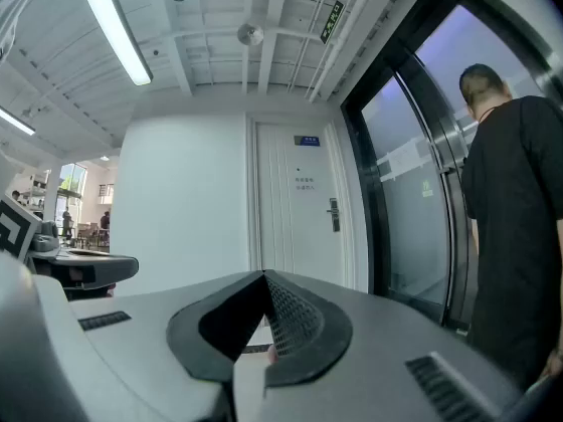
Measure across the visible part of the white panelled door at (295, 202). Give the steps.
Physical span: about 68.3 cm
Edges: (260, 204), (329, 202)
Apparent span = sqrt((329 - 260)^2 + (204 - 202)^2) = 69 px
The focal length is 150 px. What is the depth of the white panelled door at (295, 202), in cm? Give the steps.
Depth = focal length * physical span / apparent span = 150 * 68.3 / 69 = 148.5 cm
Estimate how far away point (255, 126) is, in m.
1.511
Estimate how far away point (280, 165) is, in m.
1.464
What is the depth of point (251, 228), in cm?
127.8
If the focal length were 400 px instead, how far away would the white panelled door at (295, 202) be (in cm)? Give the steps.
Depth = focal length * physical span / apparent span = 400 * 68.3 / 69 = 395.9 cm
